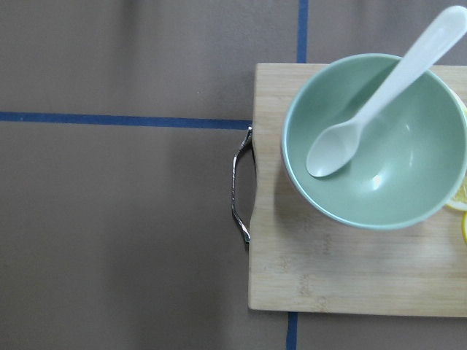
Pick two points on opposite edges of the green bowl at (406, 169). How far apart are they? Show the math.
Physical span ≈ 13.4 cm
Edge pixels: (374, 54), (374, 228)
Apparent span = 228 - 54 = 174 px
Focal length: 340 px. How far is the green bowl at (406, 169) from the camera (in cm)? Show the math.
Distance = focal length · physical span / apparent span = 340 · 13.4 / 174 = 26.2 cm
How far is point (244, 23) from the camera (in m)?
0.36
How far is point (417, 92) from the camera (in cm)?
27.5
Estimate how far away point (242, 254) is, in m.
0.33
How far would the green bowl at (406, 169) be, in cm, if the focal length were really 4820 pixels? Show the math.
Distance = focal length · physical span / apparent span = 4820 · 13.4 / 174 = 371.2 cm
